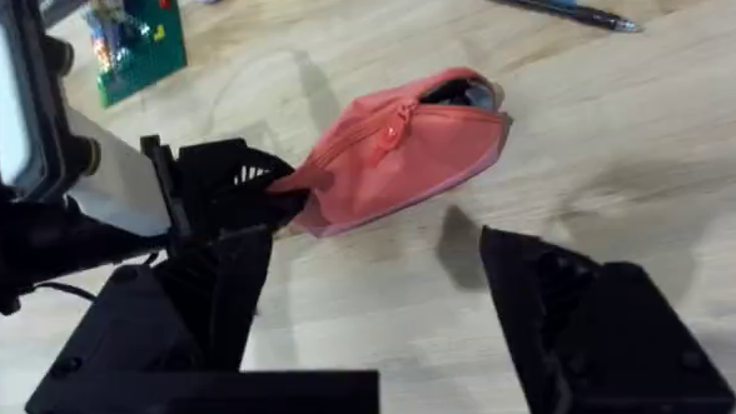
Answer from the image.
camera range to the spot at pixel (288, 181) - 39.0 cm
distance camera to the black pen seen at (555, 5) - 37.5 cm
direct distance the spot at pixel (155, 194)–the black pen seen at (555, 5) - 34.4 cm
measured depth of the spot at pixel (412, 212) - 43.2 cm
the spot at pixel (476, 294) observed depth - 40.3 cm
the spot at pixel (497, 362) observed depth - 39.3 cm
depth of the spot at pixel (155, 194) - 31.5 cm
